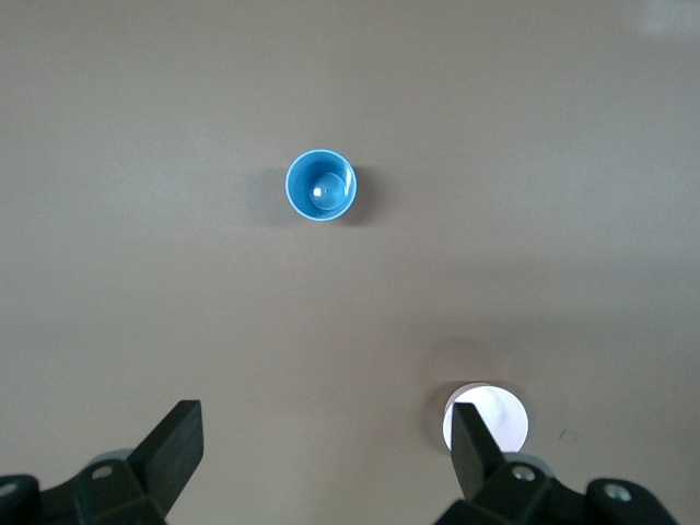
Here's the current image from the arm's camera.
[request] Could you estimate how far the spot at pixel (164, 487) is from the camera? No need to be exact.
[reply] About 12 centimeters.
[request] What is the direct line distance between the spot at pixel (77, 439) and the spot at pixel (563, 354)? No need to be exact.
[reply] They're about 74 centimeters apart.
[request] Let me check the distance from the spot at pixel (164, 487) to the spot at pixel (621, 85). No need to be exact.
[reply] Around 69 centimeters, point to point.
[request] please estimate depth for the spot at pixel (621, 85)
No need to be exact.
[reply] I'd say 57 centimeters.
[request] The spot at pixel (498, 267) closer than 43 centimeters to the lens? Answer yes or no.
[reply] No
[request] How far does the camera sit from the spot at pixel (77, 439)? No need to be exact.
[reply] About 64 centimeters from the camera.
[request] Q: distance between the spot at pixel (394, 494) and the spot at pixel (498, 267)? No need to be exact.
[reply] That's roughly 38 centimeters.
